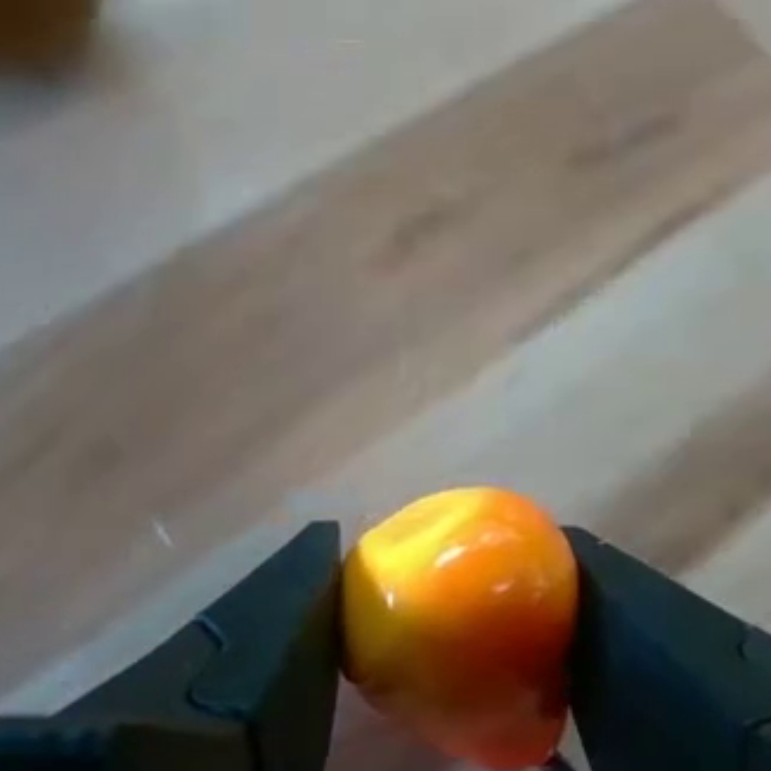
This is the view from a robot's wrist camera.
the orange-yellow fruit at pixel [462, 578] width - 1.0 in
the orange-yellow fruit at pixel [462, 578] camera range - 3.2 in
